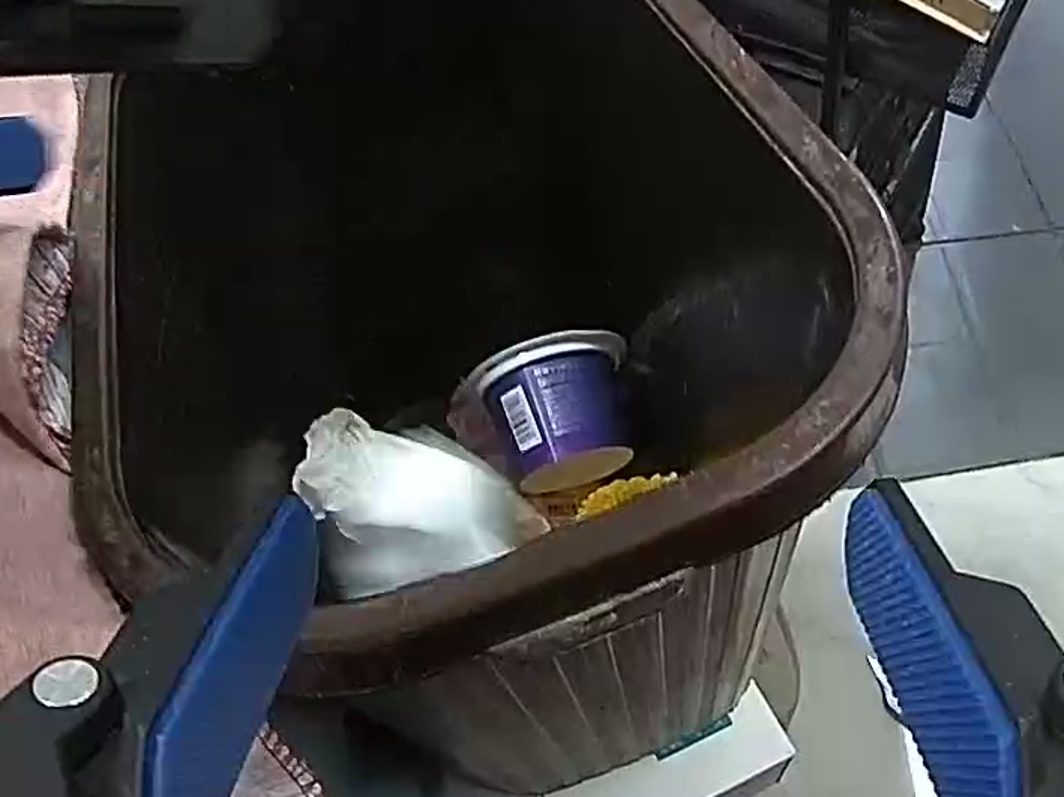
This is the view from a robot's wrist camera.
> Any idea how wide the purple cup is?
0.070 metres
